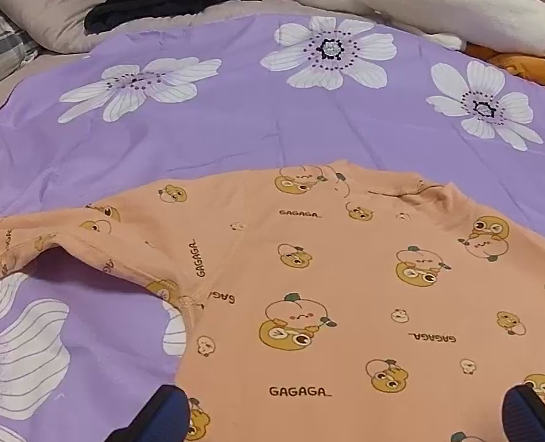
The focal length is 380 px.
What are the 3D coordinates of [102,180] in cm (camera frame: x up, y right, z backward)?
(4.3, -16.7, -34.2)

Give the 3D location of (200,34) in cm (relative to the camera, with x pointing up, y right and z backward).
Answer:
(36.1, -15.3, -66.2)

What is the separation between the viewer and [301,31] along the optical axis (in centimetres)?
64.1

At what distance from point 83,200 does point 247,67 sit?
14.55 inches

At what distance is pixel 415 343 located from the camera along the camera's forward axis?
0.724 ft

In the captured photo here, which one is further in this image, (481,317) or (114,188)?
(114,188)

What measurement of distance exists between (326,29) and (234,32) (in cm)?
16.9

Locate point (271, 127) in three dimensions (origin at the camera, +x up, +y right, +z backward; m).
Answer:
(0.111, -0.004, -0.444)

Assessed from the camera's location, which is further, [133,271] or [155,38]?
[155,38]

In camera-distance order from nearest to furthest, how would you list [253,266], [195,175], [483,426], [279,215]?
[483,426] < [253,266] < [279,215] < [195,175]

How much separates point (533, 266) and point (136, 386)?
326mm

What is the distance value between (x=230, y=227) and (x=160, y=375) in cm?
13.2

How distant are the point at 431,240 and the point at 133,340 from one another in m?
0.247

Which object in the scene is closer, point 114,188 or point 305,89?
point 114,188

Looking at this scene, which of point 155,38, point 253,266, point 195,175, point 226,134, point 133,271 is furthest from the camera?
point 155,38

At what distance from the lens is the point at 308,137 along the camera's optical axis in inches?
16.99

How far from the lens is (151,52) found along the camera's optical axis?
64.4 centimetres

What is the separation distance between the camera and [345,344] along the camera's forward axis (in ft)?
0.720

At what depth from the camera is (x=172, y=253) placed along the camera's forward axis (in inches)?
10.59

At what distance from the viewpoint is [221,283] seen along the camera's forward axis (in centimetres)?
25.0

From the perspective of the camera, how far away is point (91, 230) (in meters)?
0.243

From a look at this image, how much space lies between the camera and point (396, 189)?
13.78 inches

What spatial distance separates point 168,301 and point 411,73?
0.574 m
